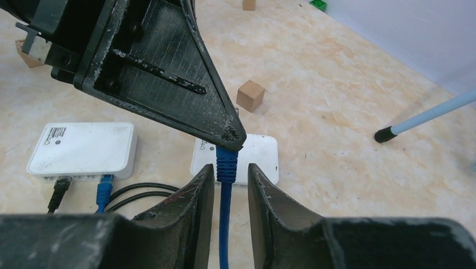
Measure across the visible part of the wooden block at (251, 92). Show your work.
Physical size ≈ 4.0 cm
Edges: (242, 107), (257, 84)
Size in the image = √((257 − 242)² + (107 − 84)²) = 27 px
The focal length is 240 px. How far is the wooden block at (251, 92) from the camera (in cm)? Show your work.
Distance = focal length × physical size / size in the image = 240 × 4.0 / 27 = 35.6 cm
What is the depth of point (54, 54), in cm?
9.8
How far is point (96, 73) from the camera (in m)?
0.110
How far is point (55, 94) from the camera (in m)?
0.346
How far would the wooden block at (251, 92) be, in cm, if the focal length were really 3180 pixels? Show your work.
Distance = focal length × physical size / size in the image = 3180 × 4.0 / 27 = 471.1 cm
